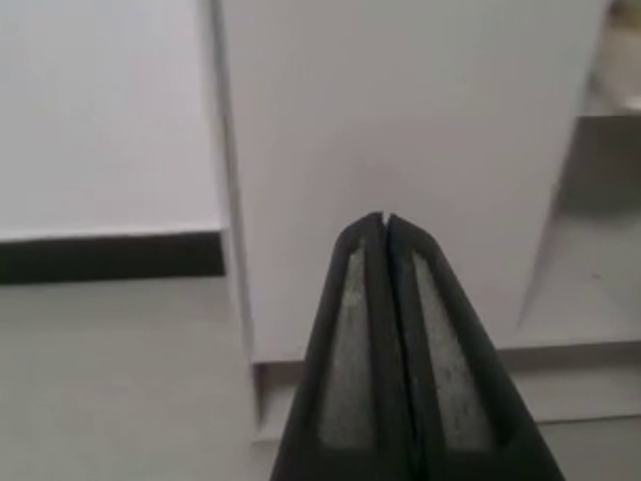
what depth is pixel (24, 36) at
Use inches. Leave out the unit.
25.9
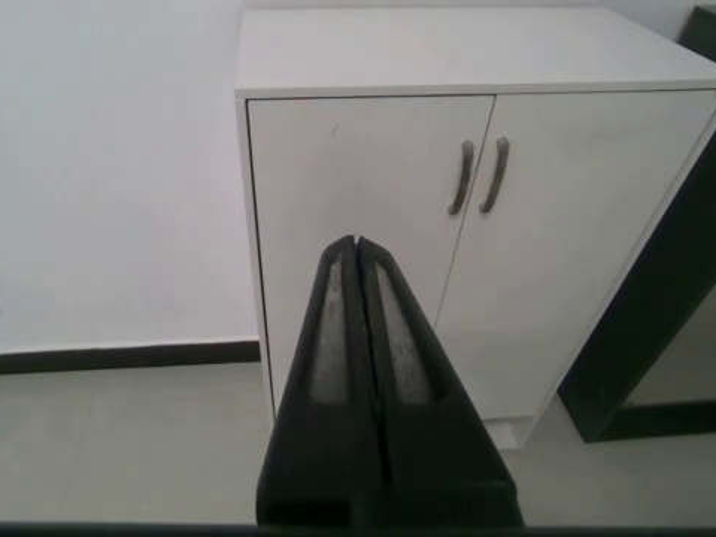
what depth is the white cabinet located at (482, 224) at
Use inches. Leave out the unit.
22.2
